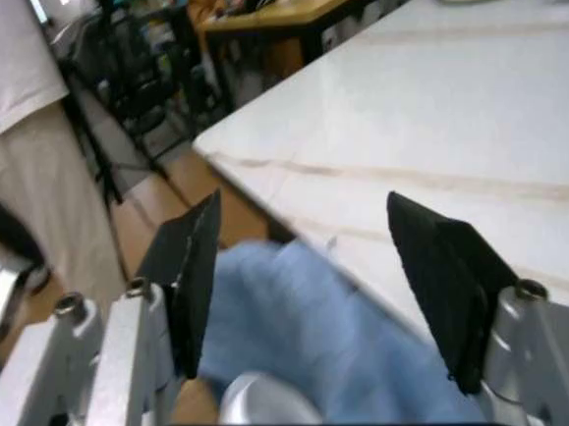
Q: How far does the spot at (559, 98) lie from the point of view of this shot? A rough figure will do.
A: About 33 cm.
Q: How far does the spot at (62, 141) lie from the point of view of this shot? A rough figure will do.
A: About 91 cm.
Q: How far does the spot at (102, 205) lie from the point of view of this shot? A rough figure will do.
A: About 106 cm.
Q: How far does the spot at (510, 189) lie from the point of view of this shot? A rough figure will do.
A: About 27 cm.
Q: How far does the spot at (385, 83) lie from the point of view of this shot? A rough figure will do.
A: About 48 cm.
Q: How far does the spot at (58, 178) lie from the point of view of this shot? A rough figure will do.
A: About 91 cm.
